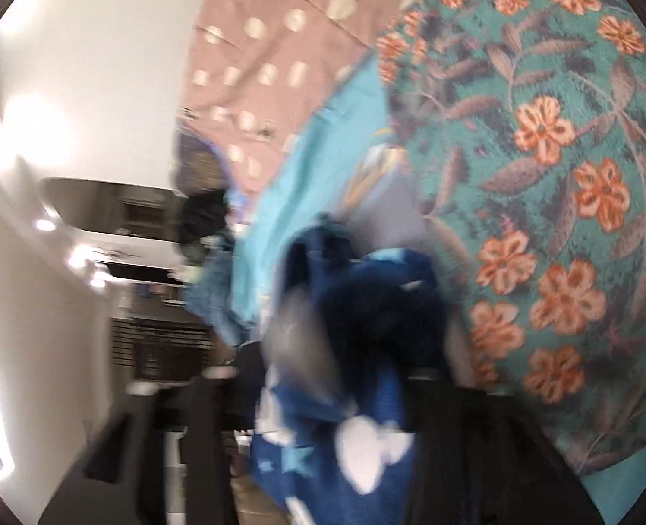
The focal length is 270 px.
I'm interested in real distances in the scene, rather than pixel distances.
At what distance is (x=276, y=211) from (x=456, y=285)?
0.588m

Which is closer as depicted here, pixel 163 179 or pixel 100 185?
pixel 163 179

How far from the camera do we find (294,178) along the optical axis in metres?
0.559

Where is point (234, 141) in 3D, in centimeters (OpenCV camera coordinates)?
(-34.0, -46.3, 90.9)

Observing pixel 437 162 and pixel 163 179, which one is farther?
pixel 163 179

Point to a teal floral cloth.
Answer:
(558, 197)

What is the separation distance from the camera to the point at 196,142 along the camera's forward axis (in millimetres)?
1022

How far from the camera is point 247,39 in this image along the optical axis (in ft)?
1.852

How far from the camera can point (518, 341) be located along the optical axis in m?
0.075

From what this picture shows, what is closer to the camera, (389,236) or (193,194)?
(389,236)

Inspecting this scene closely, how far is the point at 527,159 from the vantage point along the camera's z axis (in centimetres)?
6.7

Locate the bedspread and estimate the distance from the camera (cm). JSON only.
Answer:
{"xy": [321, 163], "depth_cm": 50.6}

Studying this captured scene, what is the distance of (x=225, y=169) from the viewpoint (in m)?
1.054

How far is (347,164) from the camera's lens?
0.432 m

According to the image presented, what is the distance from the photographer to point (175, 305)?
3.915m

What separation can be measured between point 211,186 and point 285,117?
78.3 cm

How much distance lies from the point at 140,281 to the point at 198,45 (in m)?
3.824

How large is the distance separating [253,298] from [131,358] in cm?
461.5

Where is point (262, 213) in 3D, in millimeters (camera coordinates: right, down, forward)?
(-171, -138, 726)
